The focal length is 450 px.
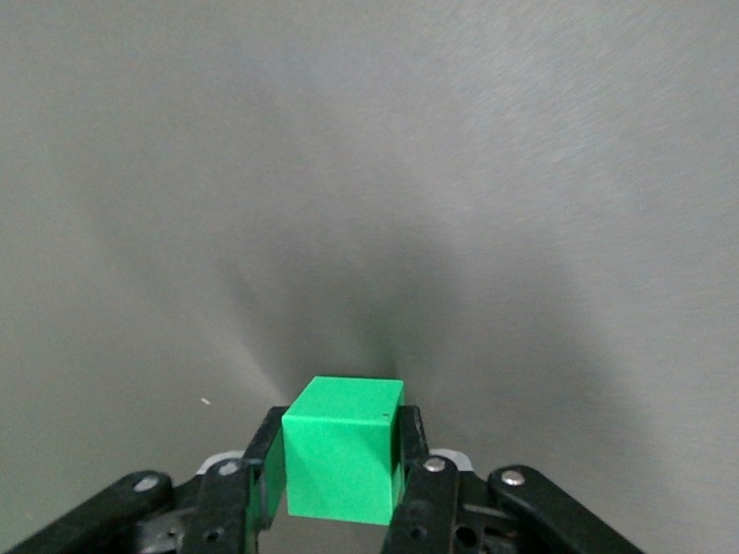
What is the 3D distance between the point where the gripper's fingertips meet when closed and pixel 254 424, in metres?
0.052

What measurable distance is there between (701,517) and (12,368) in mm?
310

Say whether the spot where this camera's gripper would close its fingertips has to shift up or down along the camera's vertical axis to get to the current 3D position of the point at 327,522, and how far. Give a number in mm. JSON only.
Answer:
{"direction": "down", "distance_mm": 42}

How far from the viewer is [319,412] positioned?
0.456 ft

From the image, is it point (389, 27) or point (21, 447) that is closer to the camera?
point (389, 27)

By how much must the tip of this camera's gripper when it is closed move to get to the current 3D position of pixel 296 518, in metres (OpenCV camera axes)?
(-0.024, 0.043, 0.033)

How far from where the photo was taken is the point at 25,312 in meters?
0.220

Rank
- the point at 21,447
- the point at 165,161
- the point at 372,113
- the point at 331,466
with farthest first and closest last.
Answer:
the point at 21,447
the point at 165,161
the point at 372,113
the point at 331,466

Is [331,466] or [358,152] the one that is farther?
[358,152]

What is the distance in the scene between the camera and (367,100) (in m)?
0.160

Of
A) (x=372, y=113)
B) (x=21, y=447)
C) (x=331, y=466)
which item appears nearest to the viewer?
(x=331, y=466)

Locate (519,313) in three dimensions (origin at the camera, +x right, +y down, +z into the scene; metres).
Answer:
(0.052, 0.011, 0.158)

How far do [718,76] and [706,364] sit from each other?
0.292ft

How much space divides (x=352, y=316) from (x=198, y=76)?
0.371 ft

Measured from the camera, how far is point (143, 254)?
0.196 m

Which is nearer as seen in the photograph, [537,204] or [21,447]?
[537,204]

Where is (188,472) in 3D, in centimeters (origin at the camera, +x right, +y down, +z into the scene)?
(-8.7, 9.0, 20.9)

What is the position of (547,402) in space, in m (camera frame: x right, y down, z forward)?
(0.063, 0.043, 0.161)

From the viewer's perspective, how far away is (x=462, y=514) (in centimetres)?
10.6

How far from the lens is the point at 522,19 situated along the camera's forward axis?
0.469ft

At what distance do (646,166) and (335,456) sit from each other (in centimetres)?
13.3

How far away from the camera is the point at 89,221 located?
0.201 metres

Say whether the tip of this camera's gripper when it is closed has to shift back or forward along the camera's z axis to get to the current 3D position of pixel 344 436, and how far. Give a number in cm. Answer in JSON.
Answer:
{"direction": "back", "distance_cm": 3.0}

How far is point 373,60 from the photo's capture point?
0.157 meters

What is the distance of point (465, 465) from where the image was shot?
12.7 centimetres

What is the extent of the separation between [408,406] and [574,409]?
2.34 inches

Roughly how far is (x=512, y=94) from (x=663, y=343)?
0.097 m
